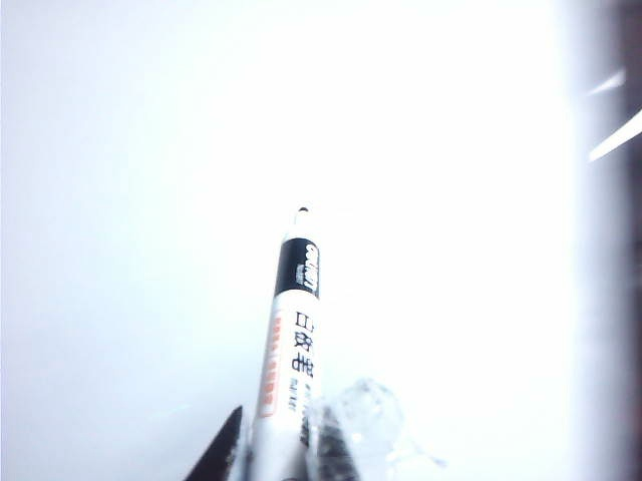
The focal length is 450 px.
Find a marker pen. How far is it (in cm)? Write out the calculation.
Position in the image: (291, 370)
Edges: (266, 342), (315, 348)
Size in pixels = √((315 − 266)² + (348 − 342)²) = 49 px
Real size ≈ 1.3 cm
Depth = focal length × real size ÷ size in pixels = 450 × 1.3 ÷ 49 = 11.9 cm
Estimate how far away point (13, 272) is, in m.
0.351
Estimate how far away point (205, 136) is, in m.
0.341
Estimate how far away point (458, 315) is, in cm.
27.5
